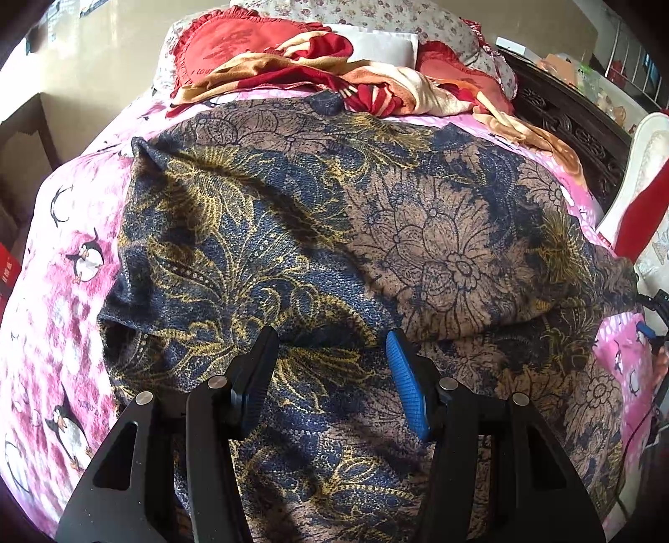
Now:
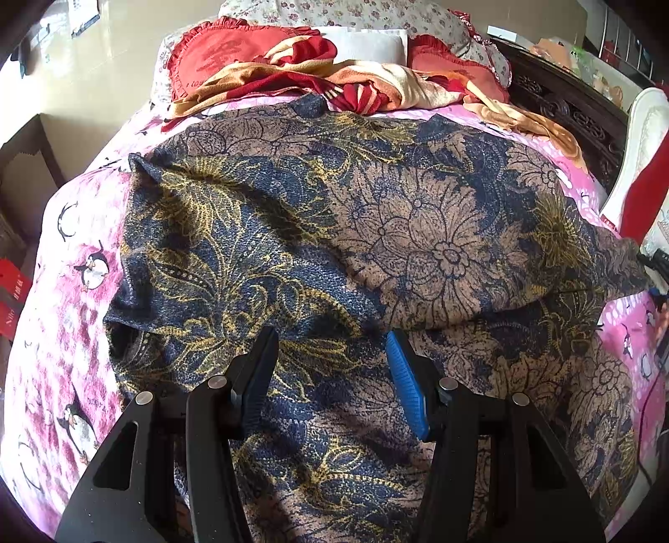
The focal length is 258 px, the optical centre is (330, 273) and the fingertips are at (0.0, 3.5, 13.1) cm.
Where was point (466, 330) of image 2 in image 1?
[475, 342]
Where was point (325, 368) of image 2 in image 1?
[339, 378]
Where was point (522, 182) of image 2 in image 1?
[530, 198]
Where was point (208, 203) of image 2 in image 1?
[217, 196]
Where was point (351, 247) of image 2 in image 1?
[366, 253]
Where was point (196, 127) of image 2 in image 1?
[207, 114]
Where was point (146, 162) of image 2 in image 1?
[151, 147]
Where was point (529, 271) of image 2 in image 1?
[535, 287]
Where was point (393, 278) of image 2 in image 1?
[409, 288]
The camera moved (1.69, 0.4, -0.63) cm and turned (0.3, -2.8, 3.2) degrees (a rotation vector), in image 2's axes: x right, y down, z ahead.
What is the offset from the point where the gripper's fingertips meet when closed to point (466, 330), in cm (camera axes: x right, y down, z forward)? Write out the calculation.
Same point in image 1: (475, 342)
Lens distortion: too large to triangulate
Depth ≈ 14.8 cm
Right of the camera ≈ 8.8 cm
Down from the camera ≈ 3.7 cm
From the fingertips = (right, down, depth) - fingertips = (8.8, 3.7, 14.8) - (0.0, 3.5, 13.1) = (8.8, 0.2, 1.7) cm
Between the fingers? no
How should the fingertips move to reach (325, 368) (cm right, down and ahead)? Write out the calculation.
Same point in image 1: (339, 378)
Lens distortion: small
Without the rotation = (339, 378) rotated by (-0.3, 2.8, -3.2) degrees = (358, 379)
Disparity in x = 358 - 325 = 33 px
Pixels from centre = 358 - 330 = 28 px
Depth = (focal length × move right - pixels from centre × move ahead) / disparity = (258 × 1.69 - 28 × (-0.63)) / 33 = (436.02 - (-17.64)) / 33 = 453.66 / 33 = 13.7 cm
Right of the camera ≈ -0.3 cm
Down from the camera ≈ 5.3 cm
From the fingertips = (right, down, depth) - fingertips = (-0.3, 5.3, 13.7) - (0.0, 3.5, 13.1) = (-0.3, 1.8, 0.6) cm
Between the fingers? no
